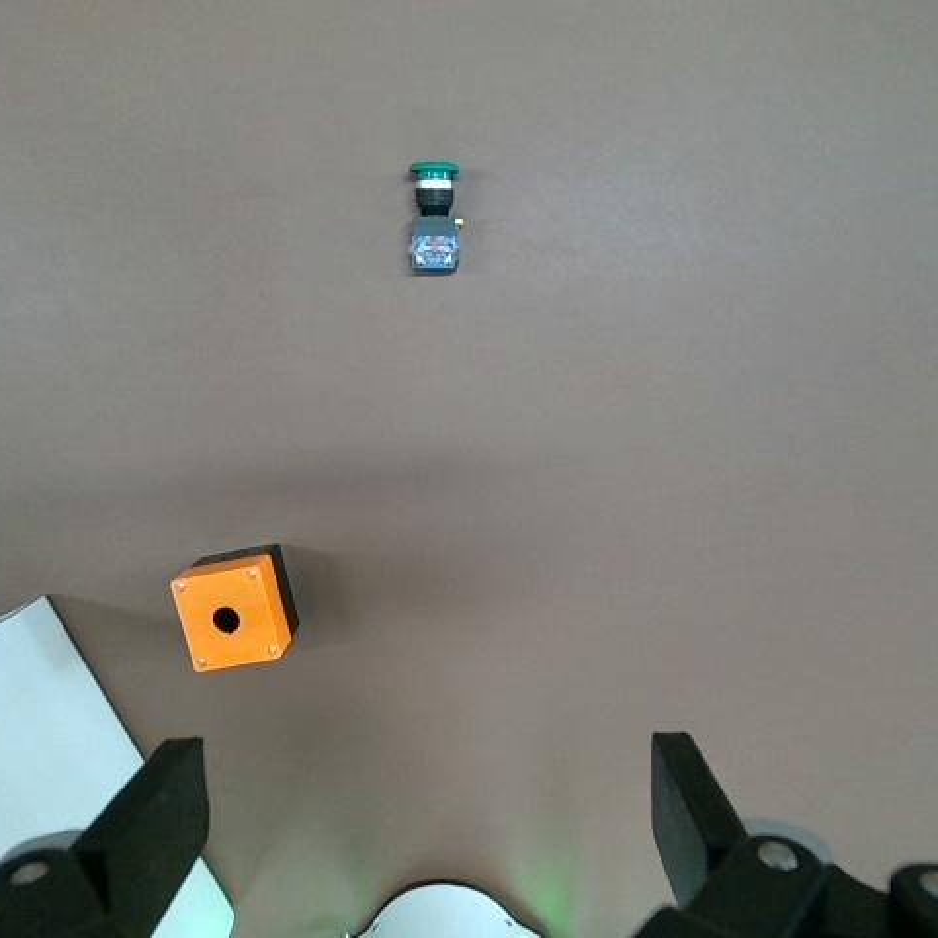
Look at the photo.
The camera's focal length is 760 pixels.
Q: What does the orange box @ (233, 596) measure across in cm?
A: About 8.8 cm.
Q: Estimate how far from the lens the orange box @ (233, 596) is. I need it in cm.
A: About 59.0 cm.
